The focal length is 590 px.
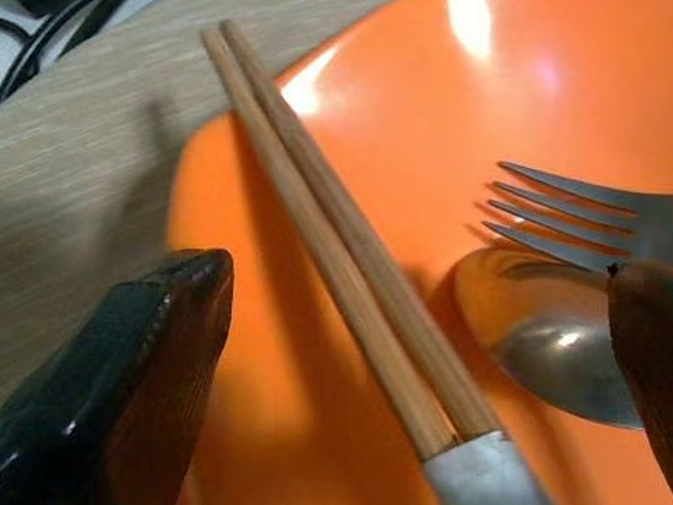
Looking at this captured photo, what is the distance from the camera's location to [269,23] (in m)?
0.24

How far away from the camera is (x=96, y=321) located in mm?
72

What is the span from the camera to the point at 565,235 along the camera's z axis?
0.16m

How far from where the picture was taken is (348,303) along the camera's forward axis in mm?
101

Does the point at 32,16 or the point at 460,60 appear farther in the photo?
the point at 32,16

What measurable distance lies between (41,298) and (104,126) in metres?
0.07

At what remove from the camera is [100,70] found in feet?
0.76

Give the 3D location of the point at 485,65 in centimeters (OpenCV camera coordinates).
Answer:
(4.2, -5.3, 16.0)

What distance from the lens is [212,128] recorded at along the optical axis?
0.14m

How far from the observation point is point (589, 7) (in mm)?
158

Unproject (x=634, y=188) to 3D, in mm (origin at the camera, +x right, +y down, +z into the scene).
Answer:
(84, -18, 159)

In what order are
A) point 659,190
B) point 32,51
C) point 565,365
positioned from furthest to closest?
point 32,51
point 659,190
point 565,365

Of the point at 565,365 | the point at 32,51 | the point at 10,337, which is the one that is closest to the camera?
the point at 565,365

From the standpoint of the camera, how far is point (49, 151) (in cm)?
22.0

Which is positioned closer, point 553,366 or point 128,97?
point 553,366

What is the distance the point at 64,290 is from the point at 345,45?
126 mm

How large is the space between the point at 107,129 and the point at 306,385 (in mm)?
147

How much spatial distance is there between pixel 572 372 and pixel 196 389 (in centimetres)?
7.7

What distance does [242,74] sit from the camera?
144 millimetres

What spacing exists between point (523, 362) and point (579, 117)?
3.06 inches

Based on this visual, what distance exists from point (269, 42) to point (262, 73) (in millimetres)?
104

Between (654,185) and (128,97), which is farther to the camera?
(128,97)

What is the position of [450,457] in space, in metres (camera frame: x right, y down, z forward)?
(0.015, 0.028, 0.079)
